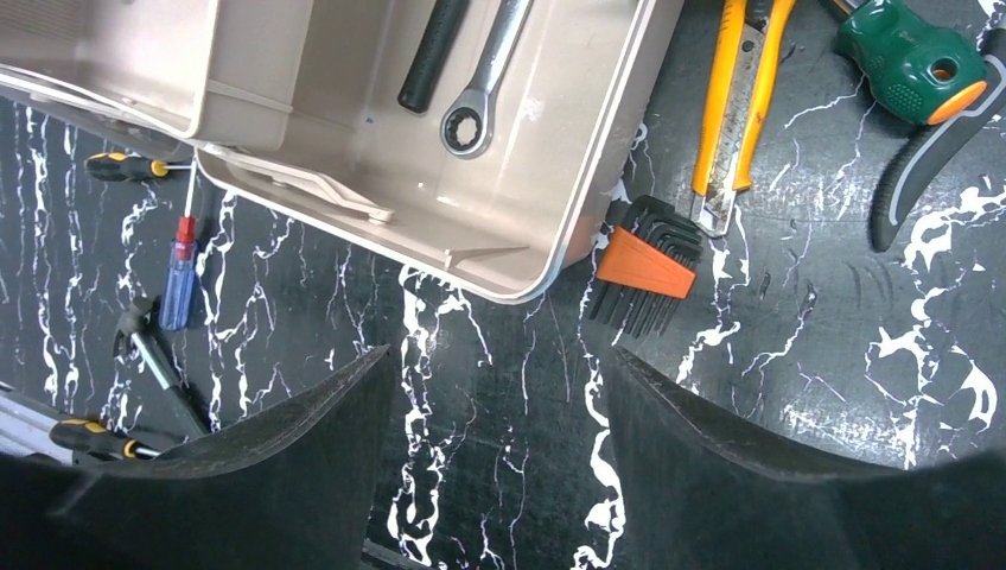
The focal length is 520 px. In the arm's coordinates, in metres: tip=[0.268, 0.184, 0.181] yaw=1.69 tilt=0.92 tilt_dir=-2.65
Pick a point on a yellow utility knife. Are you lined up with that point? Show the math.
Yellow utility knife: pixel (736, 106)
Where the gripper would land if lowered vertically: (609, 310)
Gap right in the image ≈ 0.067 m
Gap up in the image ≈ 0.105 m
Image right, in the arm's axes = (cos(yaw), sin(yaw)) = (cos(1.69), sin(1.69)) = (-0.119, 0.993)
Image up, in the arm's axes = (-sin(yaw), cos(yaw)) = (-0.993, -0.119)
Move = gap right × image right + gap up × image up = 0.067 × (-0.119, 0.993) + 0.105 × (-0.993, -0.119) = (-0.112, 0.054) m
New position = tip + move = (0.268, 0.184) + (-0.112, 0.054) = (0.156, 0.238) m
Distance to move = √((-0.112)² + 0.054²) = 0.124 m
Lined up (within 0.02 m)? 0.124 ≥ 0.02, so no
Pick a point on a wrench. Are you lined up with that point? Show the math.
Wrench: pixel (486, 84)
Where the gripper would land if lowered vertically: (609, 310)
Gap right in the image ≈ -0.072 m
Gap up in the image ≈ 0.137 m
Image right, in the arm's axes = (cos(yaw), sin(yaw)) = (cos(1.69), sin(1.69)) = (-0.119, 0.993)
Image up, in the arm's axes = (-sin(yaw), cos(yaw)) = (-0.993, -0.119)
Move = gap right × image right + gap up × image up = -0.072 × (-0.119, 0.993) + 0.137 × (-0.993, -0.119) = (-0.127, -0.088) m
New position = tip + move = (0.268, 0.184) + (-0.127, -0.088) = (0.141, 0.096) m
Distance to move = √((-0.127)² + (-0.088)²) = 0.155 m
Lined up (within 0.02 m)? 0.155 ≥ 0.02, so no
